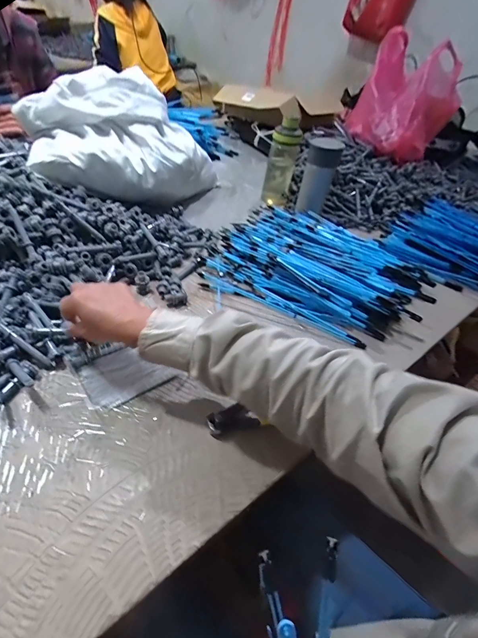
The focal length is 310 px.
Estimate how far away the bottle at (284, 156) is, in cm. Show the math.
Opposite edges: (292, 116), (270, 206)
True size ≈ 22.9 cm
Apparent size = √((292 − 270)² + (206 − 116)²) = 93 px
Depth = focal length × true size / apparent size = 310 × 22.9 / 93 = 76.3 cm
